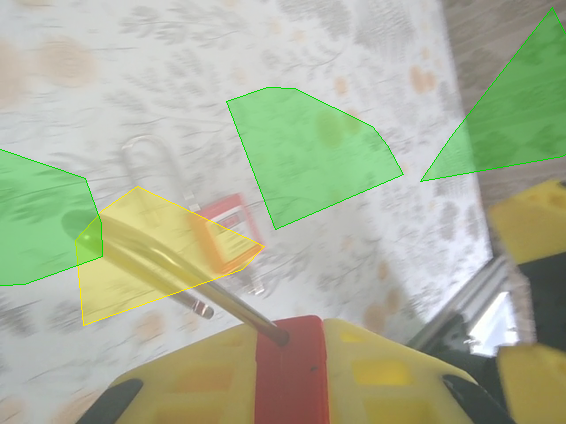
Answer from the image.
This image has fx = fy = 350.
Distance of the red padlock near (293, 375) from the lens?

0.070 metres

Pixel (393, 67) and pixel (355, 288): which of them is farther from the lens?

pixel (393, 67)

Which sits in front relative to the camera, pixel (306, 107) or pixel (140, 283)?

pixel (140, 283)

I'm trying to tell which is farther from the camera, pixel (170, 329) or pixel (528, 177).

pixel (528, 177)

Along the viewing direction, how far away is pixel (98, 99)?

0.203 metres

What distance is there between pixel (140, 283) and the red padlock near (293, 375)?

0.166 metres

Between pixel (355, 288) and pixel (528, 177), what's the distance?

0.425 metres

